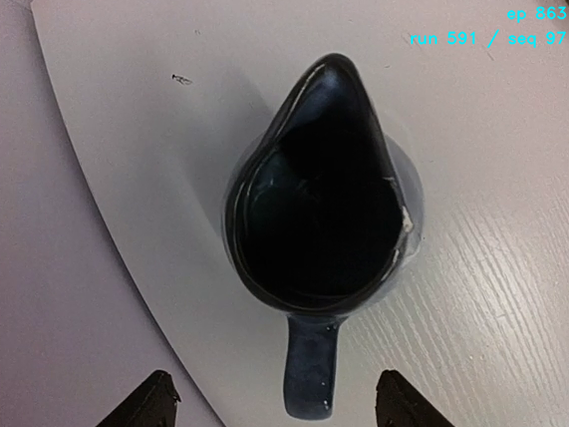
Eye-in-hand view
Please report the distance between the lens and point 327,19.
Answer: 17.3 centimetres
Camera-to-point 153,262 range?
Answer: 19.4 centimetres
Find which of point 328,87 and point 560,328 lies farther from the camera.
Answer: Point 560,328
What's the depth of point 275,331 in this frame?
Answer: 18.1 centimetres
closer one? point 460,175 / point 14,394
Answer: Point 14,394
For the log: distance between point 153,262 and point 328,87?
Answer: 15.4 centimetres
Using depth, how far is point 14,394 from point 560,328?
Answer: 28.1 centimetres
